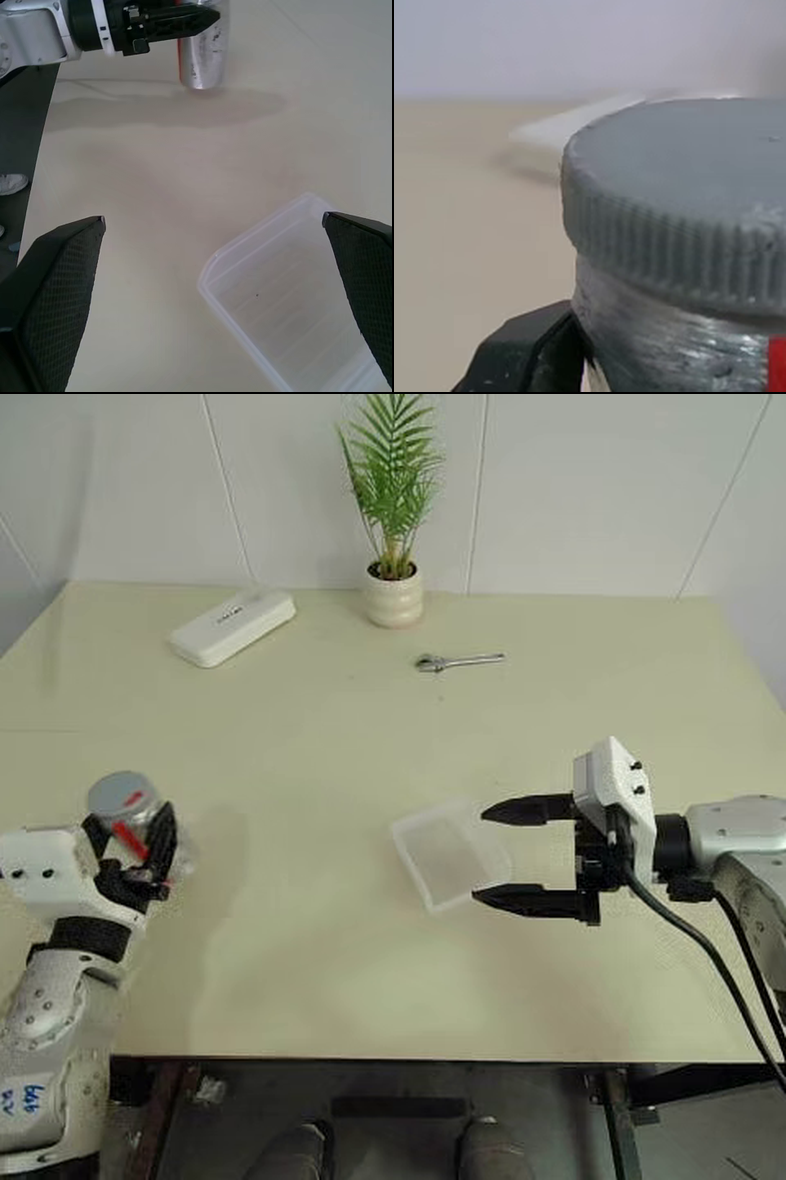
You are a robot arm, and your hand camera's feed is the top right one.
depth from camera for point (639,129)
Looks like 89 mm.
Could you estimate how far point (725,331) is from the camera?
Somewhere near 63 mm.
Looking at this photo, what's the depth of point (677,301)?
The camera is 65 mm from point (677,301).
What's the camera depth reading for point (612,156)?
I'd say 78 mm.
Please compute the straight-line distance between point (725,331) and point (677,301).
~5 mm
